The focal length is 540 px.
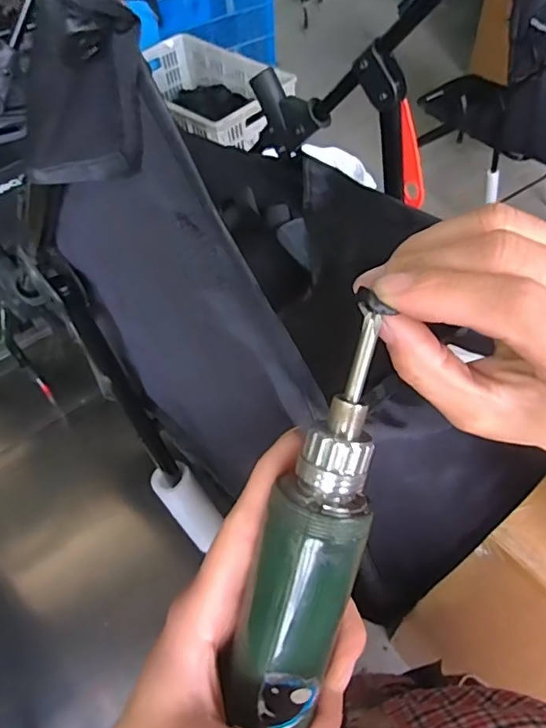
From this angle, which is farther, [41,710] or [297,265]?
[41,710]

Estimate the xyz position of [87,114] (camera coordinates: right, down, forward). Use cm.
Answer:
(-7.0, -9.3, 21.5)

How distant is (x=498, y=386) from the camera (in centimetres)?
19.8

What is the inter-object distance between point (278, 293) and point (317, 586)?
0.40 metres

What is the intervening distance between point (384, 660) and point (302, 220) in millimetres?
1138

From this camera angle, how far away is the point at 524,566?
622mm

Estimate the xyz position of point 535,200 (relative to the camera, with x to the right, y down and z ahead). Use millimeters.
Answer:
(1142, -700, 2399)

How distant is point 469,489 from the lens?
0.36 meters

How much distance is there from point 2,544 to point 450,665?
0.80 m

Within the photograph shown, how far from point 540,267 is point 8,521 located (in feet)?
2.78

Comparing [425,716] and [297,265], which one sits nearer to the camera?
[425,716]

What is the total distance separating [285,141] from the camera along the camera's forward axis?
0.69 m

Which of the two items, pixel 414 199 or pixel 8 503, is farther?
pixel 8 503

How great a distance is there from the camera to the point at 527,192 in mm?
2416

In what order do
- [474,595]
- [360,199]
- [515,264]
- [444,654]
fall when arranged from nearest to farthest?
1. [515,264]
2. [360,199]
3. [474,595]
4. [444,654]

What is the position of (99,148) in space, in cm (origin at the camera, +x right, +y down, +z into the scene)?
(-7.0, -8.6, 22.9)

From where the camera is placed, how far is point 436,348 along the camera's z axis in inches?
7.75

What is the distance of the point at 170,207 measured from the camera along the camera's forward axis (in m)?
0.24

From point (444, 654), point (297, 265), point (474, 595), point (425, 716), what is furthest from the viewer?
point (444, 654)

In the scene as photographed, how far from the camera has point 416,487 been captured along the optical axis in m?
0.33

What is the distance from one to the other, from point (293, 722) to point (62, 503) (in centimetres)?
73.8

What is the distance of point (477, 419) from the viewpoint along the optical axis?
0.20m

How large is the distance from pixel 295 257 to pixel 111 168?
1.148 feet
